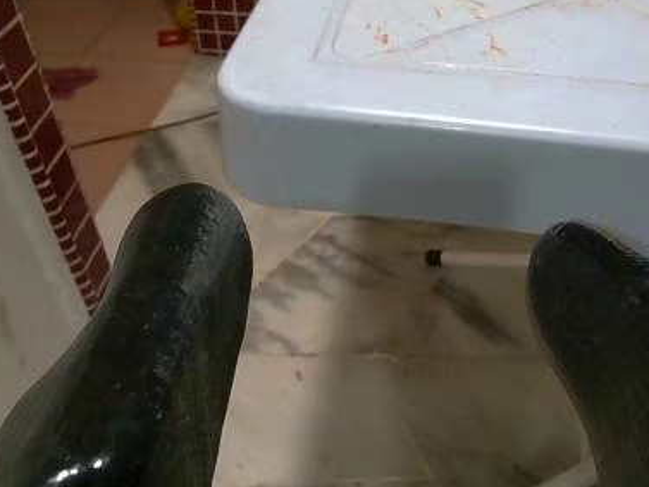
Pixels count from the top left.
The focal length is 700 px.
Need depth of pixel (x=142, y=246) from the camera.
around 87 millimetres
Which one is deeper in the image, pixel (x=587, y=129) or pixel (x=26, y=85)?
pixel (x=26, y=85)
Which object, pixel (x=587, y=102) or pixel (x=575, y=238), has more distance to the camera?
pixel (x=587, y=102)
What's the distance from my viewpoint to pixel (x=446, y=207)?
around 250 millimetres
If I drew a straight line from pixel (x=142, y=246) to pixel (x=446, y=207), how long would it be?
around 177 millimetres
